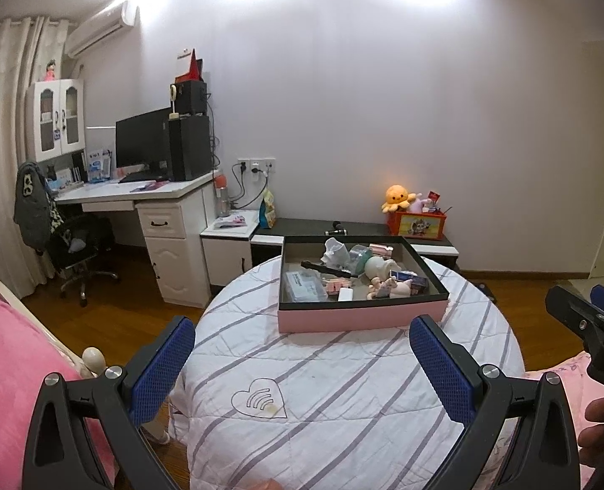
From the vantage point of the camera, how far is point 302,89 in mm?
1327

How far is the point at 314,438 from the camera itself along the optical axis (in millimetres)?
222

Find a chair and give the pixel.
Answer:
(76, 243)

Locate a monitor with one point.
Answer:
(142, 139)

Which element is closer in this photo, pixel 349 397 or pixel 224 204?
pixel 349 397

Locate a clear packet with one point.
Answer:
(304, 287)

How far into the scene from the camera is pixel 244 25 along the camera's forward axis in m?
1.162

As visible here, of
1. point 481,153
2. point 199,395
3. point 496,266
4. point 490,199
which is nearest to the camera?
point 199,395

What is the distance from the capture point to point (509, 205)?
1.428 m

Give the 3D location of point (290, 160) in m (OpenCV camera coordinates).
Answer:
(-0.067, -0.513, 1.517)

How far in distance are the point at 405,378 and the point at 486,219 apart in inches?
68.04

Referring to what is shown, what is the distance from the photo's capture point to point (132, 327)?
47.62 inches

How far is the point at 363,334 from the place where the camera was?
0.375m

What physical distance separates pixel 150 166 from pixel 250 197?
75.9 centimetres

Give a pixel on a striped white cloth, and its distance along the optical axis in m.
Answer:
(348, 390), 0.282 m

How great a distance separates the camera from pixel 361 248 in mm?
512

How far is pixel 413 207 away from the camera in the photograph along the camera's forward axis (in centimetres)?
135.5

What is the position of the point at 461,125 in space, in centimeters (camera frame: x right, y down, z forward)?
(101.3, -75.0, 128.2)

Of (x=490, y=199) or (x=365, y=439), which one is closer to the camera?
(x=365, y=439)

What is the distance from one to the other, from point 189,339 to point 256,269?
1.461ft

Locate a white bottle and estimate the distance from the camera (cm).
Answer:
[376, 266], 47.5 cm

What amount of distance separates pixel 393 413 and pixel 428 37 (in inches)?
72.17
